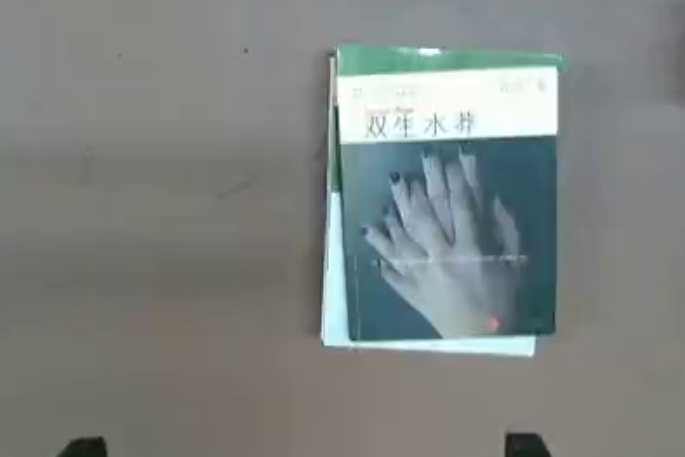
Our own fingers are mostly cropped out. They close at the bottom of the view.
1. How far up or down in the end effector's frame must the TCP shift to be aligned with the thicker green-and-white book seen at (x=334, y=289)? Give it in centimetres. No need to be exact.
6 down
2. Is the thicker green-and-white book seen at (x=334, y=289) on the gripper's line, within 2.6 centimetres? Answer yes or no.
no
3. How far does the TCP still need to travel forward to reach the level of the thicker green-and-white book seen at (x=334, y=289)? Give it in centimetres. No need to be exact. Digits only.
38
